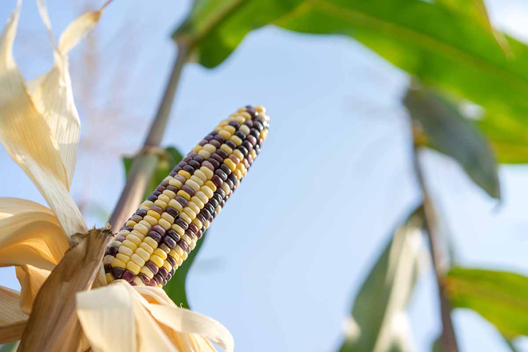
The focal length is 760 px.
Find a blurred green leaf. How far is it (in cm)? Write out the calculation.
Pixel: (454, 136)
Opposite edges: (411, 89), (499, 196)
Apparent size = √((499 - 411)² + (196 - 89)²) = 139 px
Actual size ≈ 14.0 cm
Distance = focal length × actual size / apparent size = 760 × 14.0 / 139 = 76.5 cm
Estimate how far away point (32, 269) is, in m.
0.400
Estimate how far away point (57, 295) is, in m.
0.353
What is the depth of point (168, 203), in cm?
41.9
